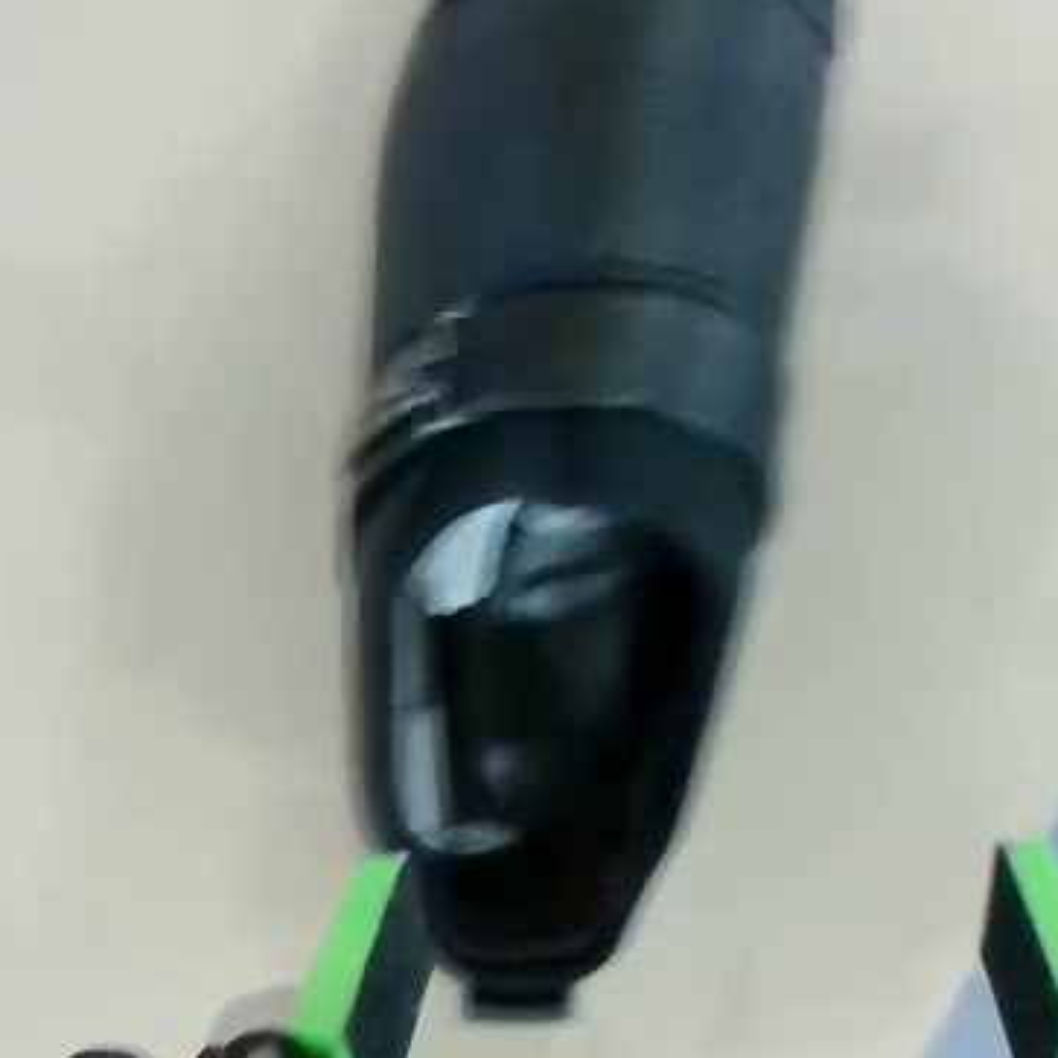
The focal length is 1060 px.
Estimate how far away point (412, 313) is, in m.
0.185
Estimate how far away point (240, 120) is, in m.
0.214
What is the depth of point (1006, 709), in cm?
31.1
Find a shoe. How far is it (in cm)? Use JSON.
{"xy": [590, 409], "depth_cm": 15.9}
